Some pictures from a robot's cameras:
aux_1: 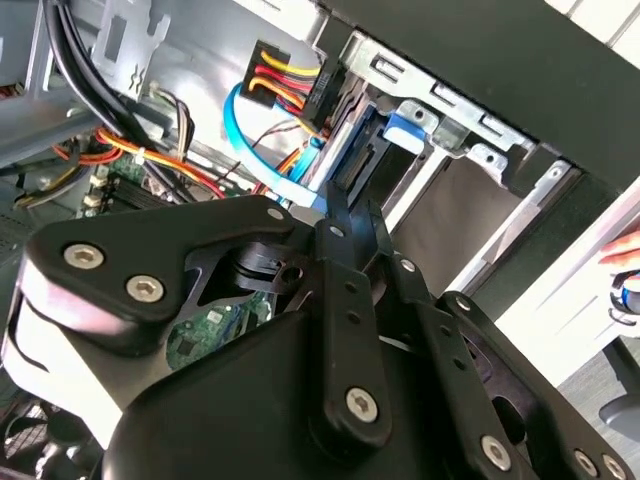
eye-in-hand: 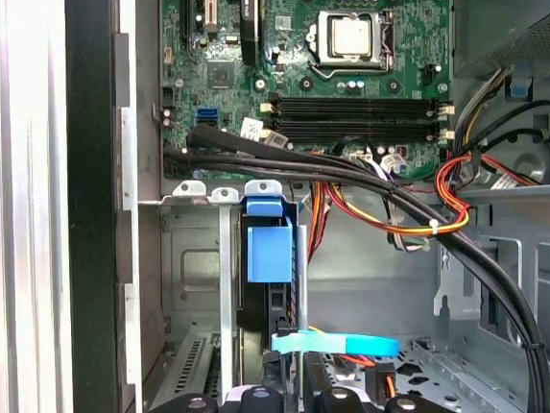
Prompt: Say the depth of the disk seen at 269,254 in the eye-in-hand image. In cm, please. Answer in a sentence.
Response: The disk seen at 269,254 in the eye-in-hand image sits 17.8 cm from the camera.

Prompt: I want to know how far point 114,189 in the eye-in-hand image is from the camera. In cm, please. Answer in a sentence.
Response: Point 114,189 in the eye-in-hand image sits 15.8 cm from the camera.

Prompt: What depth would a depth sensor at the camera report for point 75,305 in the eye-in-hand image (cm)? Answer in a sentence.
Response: Measured from the camera, point 75,305 in the eye-in-hand image is 15.5 cm away.

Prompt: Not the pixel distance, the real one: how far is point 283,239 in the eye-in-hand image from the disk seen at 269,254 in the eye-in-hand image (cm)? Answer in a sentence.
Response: Point 283,239 in the eye-in-hand image and the disk seen at 269,254 in the eye-in-hand image sit about 1.0 cm from each other.

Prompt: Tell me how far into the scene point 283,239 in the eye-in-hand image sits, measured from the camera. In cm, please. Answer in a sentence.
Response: The scene depth at point 283,239 in the eye-in-hand image is 17.9 cm.

